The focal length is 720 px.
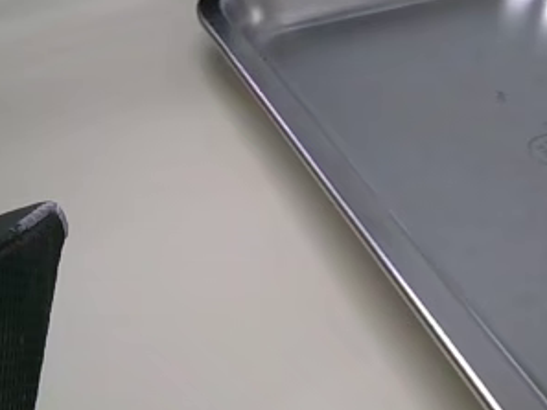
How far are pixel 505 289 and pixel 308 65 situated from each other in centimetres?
14.2

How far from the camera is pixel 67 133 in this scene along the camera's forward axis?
0.909 feet

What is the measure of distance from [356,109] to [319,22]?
7.4cm

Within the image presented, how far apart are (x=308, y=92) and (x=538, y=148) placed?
0.300ft

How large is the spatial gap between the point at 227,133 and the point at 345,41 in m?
0.086

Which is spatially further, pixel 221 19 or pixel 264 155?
pixel 221 19

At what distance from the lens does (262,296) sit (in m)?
0.208

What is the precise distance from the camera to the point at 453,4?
13.74 inches

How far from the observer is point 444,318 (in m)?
0.176

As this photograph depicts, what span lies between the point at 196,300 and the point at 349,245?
5.0 centimetres

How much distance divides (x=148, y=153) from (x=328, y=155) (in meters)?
0.072

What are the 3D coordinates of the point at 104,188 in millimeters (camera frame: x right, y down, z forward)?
(-59, -6, 249)

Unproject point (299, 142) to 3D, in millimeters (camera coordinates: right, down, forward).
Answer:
(8, -21, 236)

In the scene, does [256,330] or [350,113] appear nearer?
[256,330]

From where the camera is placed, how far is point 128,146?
0.269 m

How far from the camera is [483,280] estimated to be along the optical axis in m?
0.211

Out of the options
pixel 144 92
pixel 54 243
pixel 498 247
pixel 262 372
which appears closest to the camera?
pixel 54 243

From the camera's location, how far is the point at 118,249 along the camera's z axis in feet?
0.741

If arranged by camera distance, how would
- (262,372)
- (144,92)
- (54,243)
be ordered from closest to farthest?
(54,243), (262,372), (144,92)

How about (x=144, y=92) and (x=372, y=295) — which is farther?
(x=144, y=92)

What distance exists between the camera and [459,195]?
0.242 m

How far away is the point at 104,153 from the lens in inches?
10.44

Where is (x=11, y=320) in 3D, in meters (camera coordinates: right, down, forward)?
(-0.029, 0.013, 0.080)
